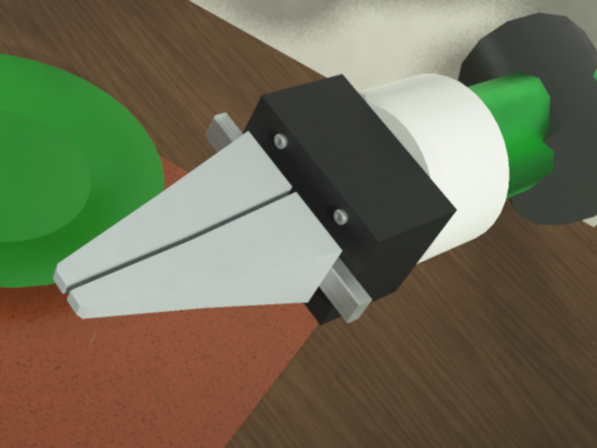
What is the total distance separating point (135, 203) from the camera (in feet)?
2.105

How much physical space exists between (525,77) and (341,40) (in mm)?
349

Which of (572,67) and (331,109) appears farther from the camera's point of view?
(572,67)

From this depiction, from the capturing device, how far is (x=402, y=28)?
2.489 ft

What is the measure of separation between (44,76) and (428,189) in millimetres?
386

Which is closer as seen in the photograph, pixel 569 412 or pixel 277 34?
pixel 569 412

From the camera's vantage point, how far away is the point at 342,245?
366mm

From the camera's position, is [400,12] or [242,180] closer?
[242,180]

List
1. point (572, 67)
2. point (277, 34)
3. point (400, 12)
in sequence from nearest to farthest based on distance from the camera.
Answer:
point (572, 67)
point (400, 12)
point (277, 34)

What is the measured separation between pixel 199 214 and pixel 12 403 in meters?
0.233

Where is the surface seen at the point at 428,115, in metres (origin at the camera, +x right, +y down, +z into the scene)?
(0.045, -0.038, 0.388)

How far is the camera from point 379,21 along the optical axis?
2.505 feet

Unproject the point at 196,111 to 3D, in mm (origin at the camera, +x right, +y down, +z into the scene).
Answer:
(-67, -74, 738)

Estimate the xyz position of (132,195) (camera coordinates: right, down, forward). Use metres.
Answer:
(-0.095, -0.016, 0.647)

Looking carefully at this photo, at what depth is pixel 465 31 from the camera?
2.423 ft

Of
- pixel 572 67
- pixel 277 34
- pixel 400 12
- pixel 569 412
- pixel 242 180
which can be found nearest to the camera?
pixel 242 180

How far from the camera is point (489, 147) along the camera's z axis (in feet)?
1.305

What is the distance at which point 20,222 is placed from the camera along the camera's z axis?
61.8 cm

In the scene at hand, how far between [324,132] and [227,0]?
0.459 meters

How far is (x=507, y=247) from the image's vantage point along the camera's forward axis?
0.731 metres

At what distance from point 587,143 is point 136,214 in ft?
0.625

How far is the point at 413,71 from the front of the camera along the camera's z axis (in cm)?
77.2

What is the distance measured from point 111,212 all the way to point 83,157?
0.053m
